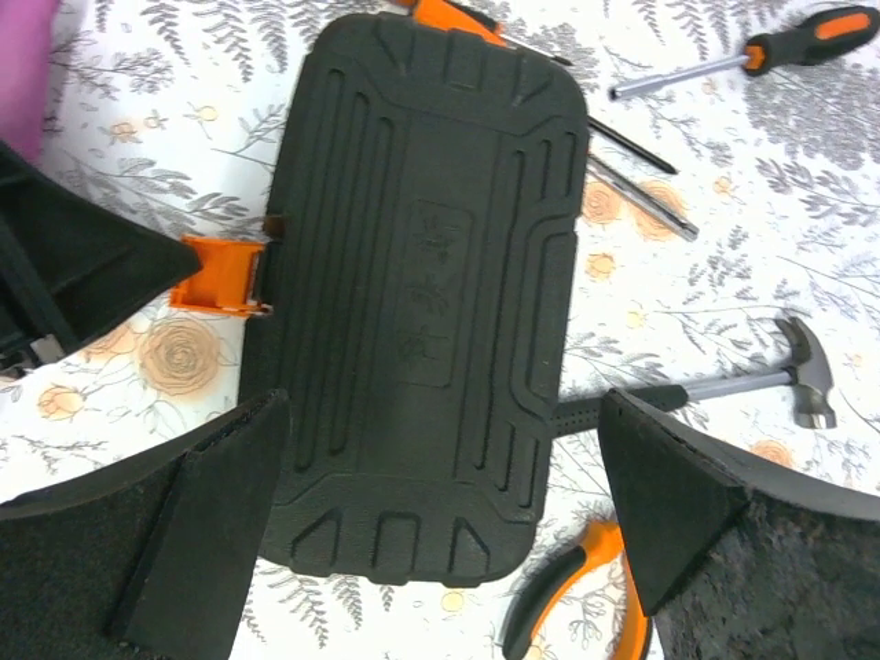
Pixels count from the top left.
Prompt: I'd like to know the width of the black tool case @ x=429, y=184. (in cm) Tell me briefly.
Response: Side to side, the width of the black tool case @ x=429, y=184 is about 13.1 centimetres.

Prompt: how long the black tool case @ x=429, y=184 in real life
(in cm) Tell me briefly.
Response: The longest visible dimension of the black tool case @ x=429, y=184 is 23.8 centimetres.

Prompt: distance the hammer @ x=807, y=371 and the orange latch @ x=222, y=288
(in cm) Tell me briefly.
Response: As the crow flies, the hammer @ x=807, y=371 to the orange latch @ x=222, y=288 is 35.7 centimetres.

